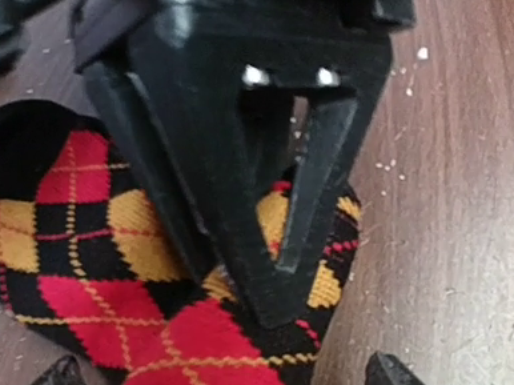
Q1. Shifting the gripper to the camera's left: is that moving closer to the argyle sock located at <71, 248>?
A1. yes

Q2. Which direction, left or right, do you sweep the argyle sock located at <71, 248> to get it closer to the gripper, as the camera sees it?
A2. right

